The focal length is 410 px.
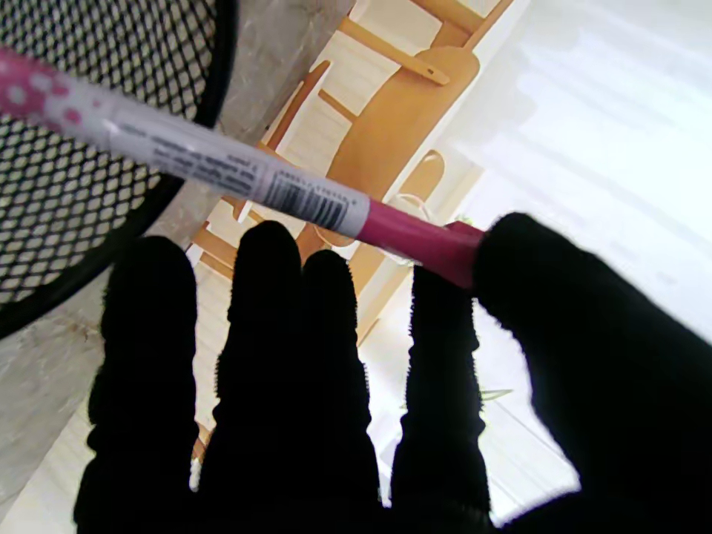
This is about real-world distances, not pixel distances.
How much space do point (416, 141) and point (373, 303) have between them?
127 millimetres

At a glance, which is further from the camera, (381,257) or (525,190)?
(381,257)

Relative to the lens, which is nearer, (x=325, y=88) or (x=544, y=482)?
(x=544, y=482)

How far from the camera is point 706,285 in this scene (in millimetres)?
254

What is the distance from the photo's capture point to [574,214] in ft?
0.900

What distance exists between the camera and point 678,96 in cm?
26.7

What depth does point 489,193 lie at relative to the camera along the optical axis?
290 mm

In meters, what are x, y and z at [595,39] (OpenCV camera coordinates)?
(0.163, -0.156, 0.283)

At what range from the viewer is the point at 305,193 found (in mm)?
79

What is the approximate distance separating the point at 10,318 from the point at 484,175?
10.95 inches

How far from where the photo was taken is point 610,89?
0.909 feet

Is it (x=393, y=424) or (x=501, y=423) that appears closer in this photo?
(x=501, y=423)

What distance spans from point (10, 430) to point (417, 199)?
35.5 centimetres

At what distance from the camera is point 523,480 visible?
278 mm

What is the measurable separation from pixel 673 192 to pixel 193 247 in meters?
0.362

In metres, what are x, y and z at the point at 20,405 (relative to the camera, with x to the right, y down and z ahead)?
(-0.246, 0.101, 0.282)

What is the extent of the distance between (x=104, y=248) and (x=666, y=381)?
0.106 metres

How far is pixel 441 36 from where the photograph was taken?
1.019ft

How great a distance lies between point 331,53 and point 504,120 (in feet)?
0.498

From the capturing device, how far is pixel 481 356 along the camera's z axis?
288 millimetres

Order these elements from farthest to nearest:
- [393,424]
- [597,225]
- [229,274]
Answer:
[229,274] > [393,424] > [597,225]

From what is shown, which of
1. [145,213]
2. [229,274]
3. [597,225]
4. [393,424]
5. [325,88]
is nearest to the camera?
[145,213]

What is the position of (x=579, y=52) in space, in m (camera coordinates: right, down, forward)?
(0.153, -0.148, 0.284)
